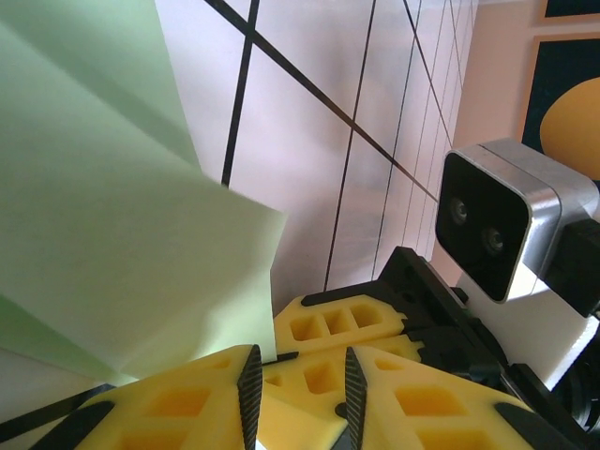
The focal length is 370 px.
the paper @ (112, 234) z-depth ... 0.081 metres.
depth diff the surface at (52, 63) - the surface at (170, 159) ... -0.027 metres.
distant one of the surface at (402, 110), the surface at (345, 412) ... The surface at (402, 110).
